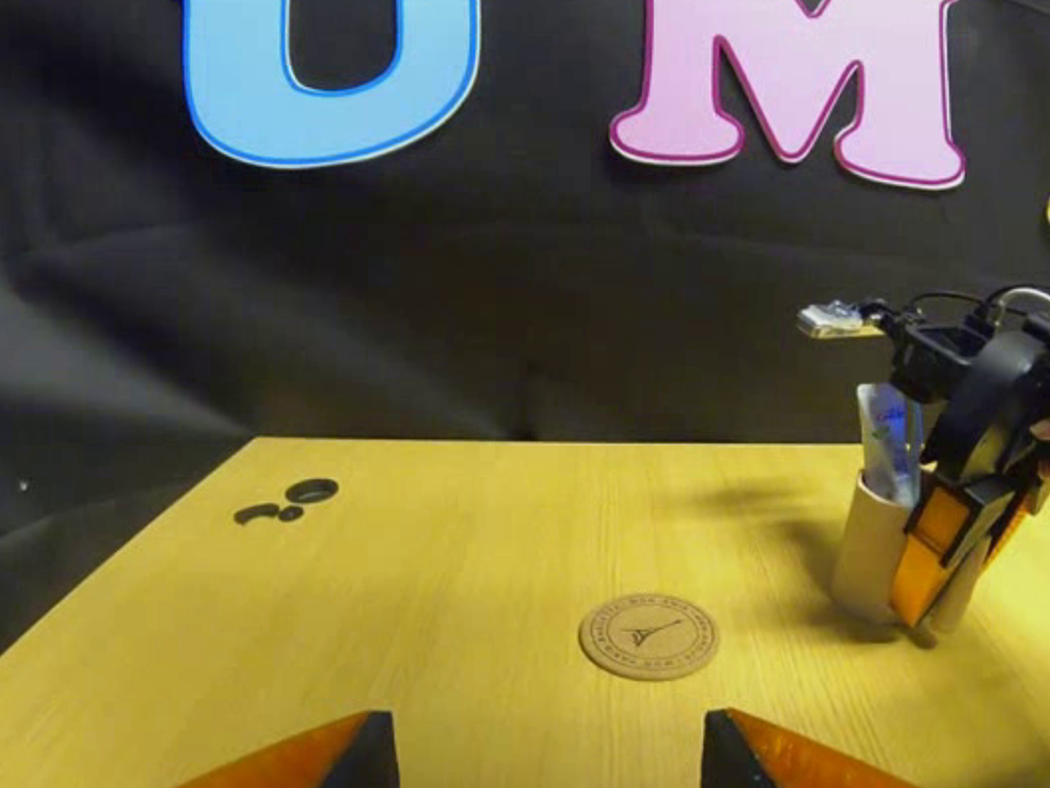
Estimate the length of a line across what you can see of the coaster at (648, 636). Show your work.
True size ≈ 8.5 cm
Edges: (579, 636), (718, 636)
Size in the image = 718 - 579 = 139 px
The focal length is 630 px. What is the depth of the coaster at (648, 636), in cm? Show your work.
Distance from the camera = focal length × true size / size in the image = 630 × 8.5 / 139 = 38.5 cm
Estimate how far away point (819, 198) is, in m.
0.526
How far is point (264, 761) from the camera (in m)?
0.112
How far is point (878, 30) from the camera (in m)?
0.421
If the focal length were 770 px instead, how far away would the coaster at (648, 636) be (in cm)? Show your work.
Distance from the camera = focal length × true size / size in the image = 770 × 8.5 / 139 = 47.1 cm
